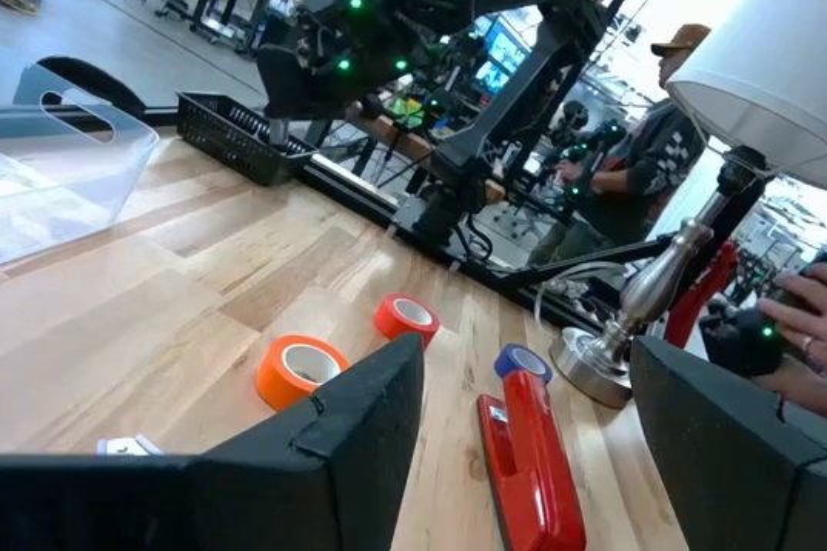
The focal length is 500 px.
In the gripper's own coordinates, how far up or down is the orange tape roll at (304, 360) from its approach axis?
Go 126 mm down.
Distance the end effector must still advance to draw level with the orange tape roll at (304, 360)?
That'd be 225 mm.
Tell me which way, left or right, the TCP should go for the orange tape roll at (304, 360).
Left, I think.
